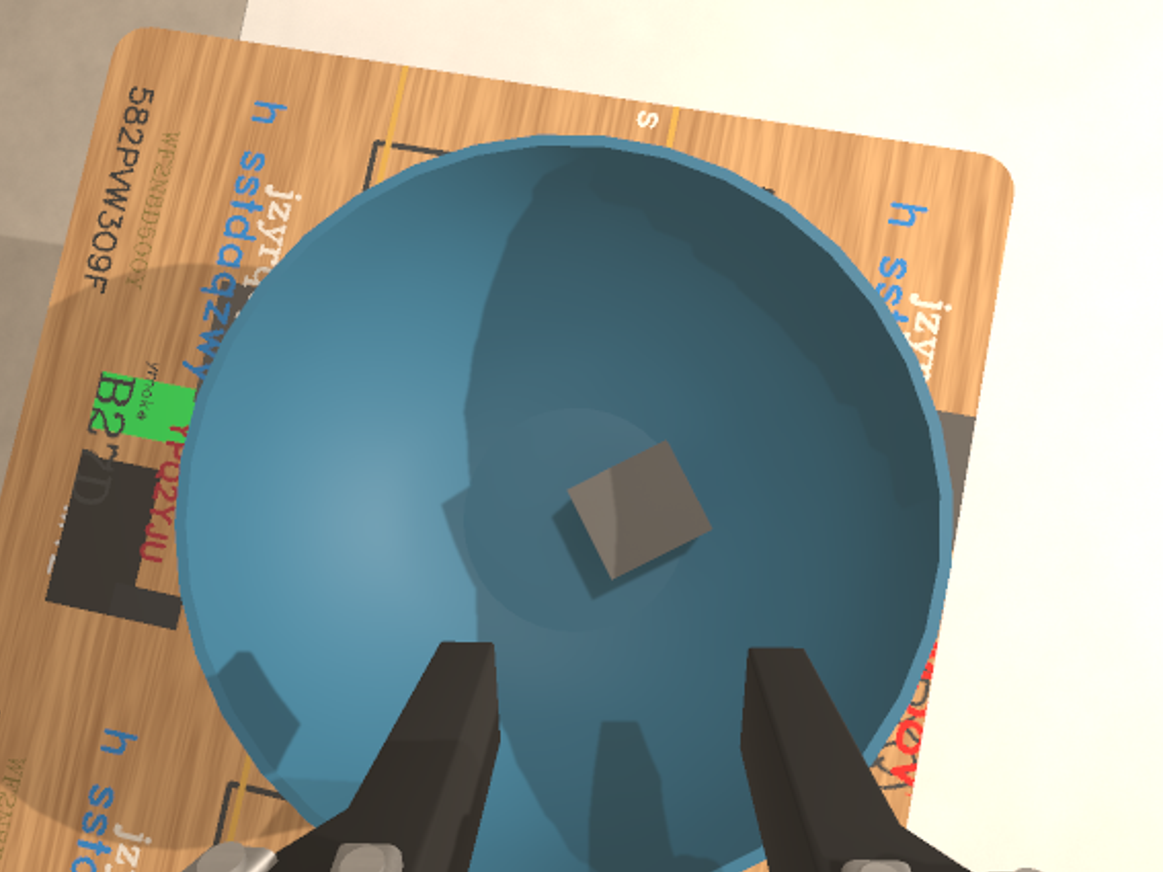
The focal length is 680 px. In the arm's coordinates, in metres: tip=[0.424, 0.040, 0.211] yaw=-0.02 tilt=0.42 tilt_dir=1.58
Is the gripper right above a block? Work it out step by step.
Block: pixel (638, 509)
Where the gripper would land: (625, 620)
Gap right in the image ≈ 0.004 m
Gap up in the image ≈ 0.036 m
Image right, in the arm's axes = (cos(yaw), sin(yaw)) = (cos(-0.02), sin(-0.02)) = (1.000, -0.020)
Image up, in the arm's axes = (-sin(yaw), cos(yaw)) = (0.020, 1.000)
Move = gap right · image right + gap up · image up = 0.004 · (1.000, -0.020) + 0.036 · (0.020, 1.000) = (0.005, 0.036) m
Target = tip + move = (0.424, 0.040) + (0.005, 0.036) = (0.429, 0.076) m
Distance to move = √(0.005² + 0.036²) = 0.036 m
Lined up (within 0.02 m)? 0.036 ≥ 0.02, so no
